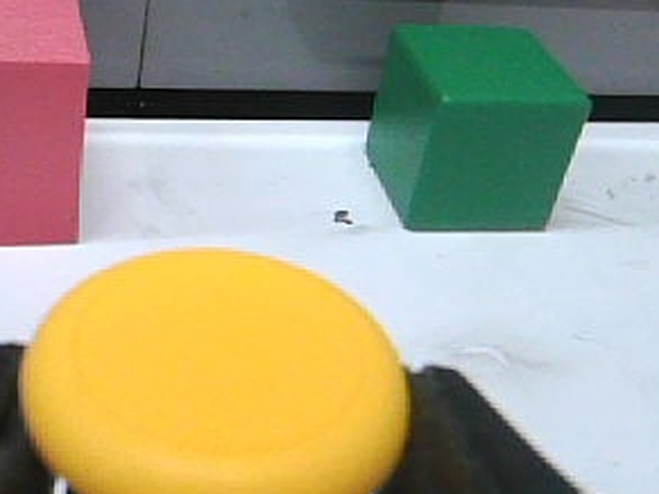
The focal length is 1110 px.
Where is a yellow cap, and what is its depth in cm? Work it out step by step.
Pixel: (216, 393)
Endpoints: (23, 394), (406, 394)
Span in pixels = 406 - 23 = 383 px
True span ≈ 3.6 cm
Distance = focal length · true span / span in pixels = 1110 · 3.6 / 383 = 10.4 cm
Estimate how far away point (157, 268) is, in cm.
11.7
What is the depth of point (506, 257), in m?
0.345
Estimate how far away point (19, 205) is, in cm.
30.8
